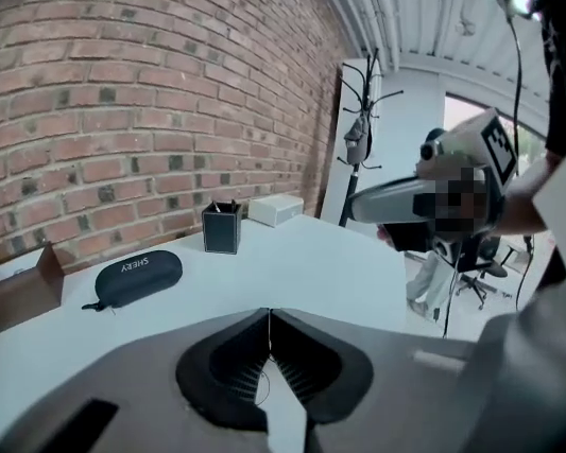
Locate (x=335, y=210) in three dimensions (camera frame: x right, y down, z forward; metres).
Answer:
(0.424, -0.130, 1.284)

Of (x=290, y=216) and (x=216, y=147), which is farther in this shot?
(x=290, y=216)

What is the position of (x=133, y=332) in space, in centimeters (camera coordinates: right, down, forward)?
(-23.0, 16.7, 15.9)

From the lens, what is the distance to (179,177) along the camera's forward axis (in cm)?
40.5

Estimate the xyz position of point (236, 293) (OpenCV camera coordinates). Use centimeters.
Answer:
(-9.0, 13.2, 29.1)

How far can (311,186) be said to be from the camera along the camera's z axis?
1195 mm

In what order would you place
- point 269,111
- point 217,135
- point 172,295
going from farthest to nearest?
point 269,111, point 217,135, point 172,295

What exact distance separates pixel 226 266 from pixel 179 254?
0.458ft

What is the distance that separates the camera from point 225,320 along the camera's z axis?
8.2 centimetres

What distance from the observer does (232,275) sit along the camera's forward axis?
33.7 cm

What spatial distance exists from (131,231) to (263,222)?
1.474 ft

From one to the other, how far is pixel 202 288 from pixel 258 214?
394 millimetres

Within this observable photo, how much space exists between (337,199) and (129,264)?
4.237 feet

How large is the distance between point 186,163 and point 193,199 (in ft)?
0.383

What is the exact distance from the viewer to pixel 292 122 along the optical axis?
29.93 inches

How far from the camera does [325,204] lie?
4.337 feet

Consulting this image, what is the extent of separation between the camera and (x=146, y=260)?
217 mm

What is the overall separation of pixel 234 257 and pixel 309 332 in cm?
35.7

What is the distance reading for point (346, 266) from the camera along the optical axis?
42.7cm

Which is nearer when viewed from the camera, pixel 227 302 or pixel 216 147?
pixel 227 302

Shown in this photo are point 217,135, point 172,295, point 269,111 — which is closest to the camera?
point 172,295

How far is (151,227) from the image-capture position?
0.372 metres

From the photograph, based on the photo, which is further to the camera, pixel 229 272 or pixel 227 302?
pixel 229 272
